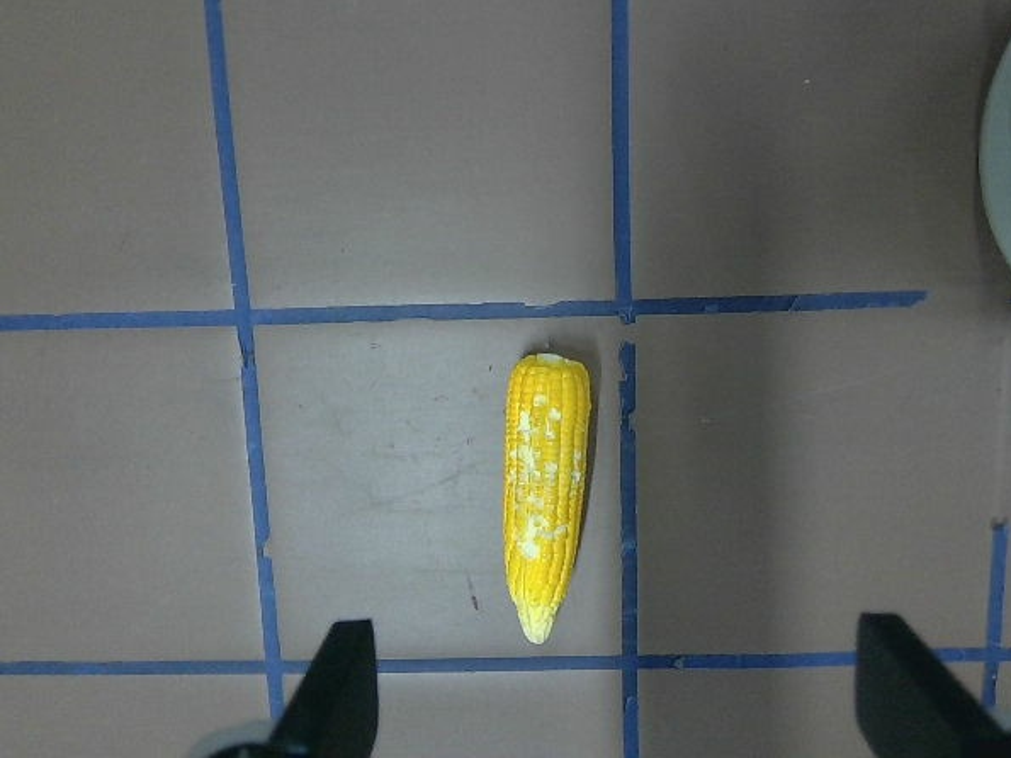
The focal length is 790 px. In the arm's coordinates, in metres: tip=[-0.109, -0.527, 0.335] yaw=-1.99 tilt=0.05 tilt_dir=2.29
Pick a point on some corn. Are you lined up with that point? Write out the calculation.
Corn: pixel (549, 384)
Going straight down, the gripper lands at: (581, 370)
Gap right in the image ≈ -0.019 m
Gap up in the image ≈ -0.005 m
Image right, in the arm's axes = (cos(yaw), sin(yaw)) = (cos(-1.99), sin(-1.99)) = (-0.407, -0.913)
Image up, in the arm's axes = (-sin(yaw), cos(yaw)) = (0.913, -0.407)
Move = gap right × image right + gap up × image up = -0.019 × (-0.407, -0.913) + (-0.005) × (0.913, -0.407) = (0.003, 0.019) m
New position = tip + move = (-0.109, -0.527) + (0.003, 0.019) = (-0.106, -0.508) m
Distance to move = √(0.003² + 0.019²) = 0.019 m
Lined up (within 0.02 m)? 0.019 < 0.02, so yes
